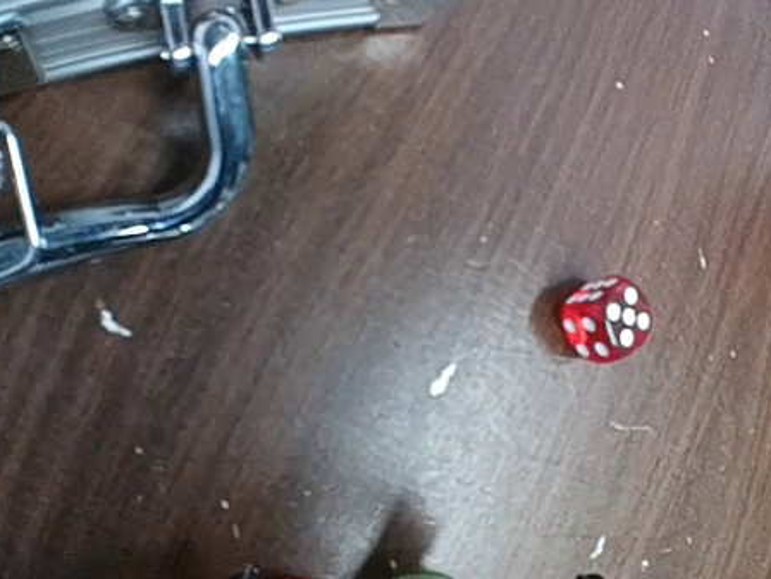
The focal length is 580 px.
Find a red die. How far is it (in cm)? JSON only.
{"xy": [606, 316], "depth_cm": 12.4}
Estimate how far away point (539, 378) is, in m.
0.134
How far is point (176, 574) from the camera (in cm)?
9.9
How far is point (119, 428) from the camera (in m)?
0.098
